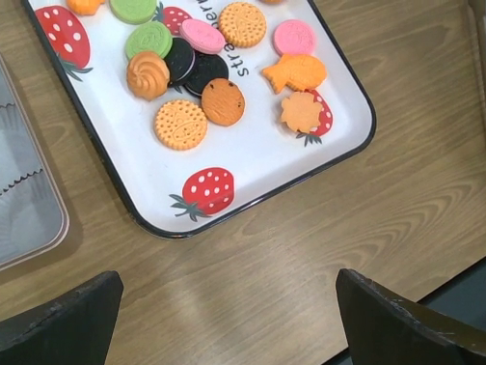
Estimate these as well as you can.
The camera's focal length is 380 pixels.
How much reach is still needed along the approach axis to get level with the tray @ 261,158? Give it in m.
The tray @ 261,158: 0.208 meters.

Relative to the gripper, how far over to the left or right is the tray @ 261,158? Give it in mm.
I'd say 32 millimeters right.

